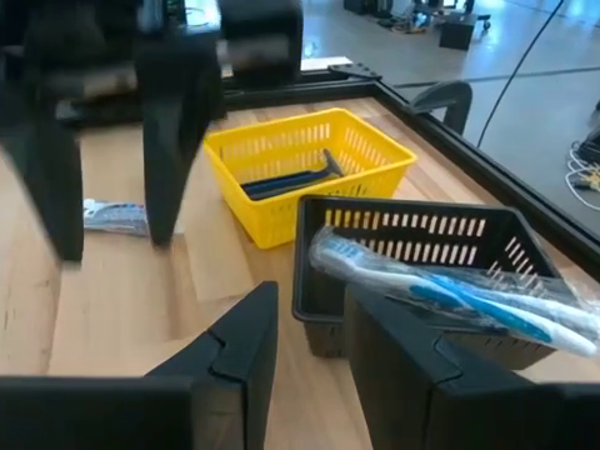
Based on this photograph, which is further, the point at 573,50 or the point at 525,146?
the point at 573,50

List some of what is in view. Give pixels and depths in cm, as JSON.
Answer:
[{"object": "yellow basket", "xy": [309, 169], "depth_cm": 41.4}]

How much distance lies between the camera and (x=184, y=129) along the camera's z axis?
0.167 meters

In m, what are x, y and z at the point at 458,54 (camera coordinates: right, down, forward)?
(1.441, -1.558, 3.770)

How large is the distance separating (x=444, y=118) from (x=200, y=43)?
440mm

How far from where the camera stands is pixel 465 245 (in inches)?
12.04

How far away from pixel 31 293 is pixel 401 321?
28.7 cm

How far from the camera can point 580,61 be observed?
375.6 cm

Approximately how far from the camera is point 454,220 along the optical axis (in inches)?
11.71

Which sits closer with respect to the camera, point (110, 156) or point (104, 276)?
point (104, 276)

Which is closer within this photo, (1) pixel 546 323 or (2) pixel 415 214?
(1) pixel 546 323

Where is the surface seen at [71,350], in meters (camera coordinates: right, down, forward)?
(-0.141, 0.078, 0.242)

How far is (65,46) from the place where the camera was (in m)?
0.163

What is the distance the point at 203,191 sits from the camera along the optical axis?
0.380m

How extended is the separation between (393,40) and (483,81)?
3.886 ft

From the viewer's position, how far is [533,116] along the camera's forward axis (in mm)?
2781

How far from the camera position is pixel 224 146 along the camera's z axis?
36.6 cm

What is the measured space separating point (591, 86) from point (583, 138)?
41.38 inches
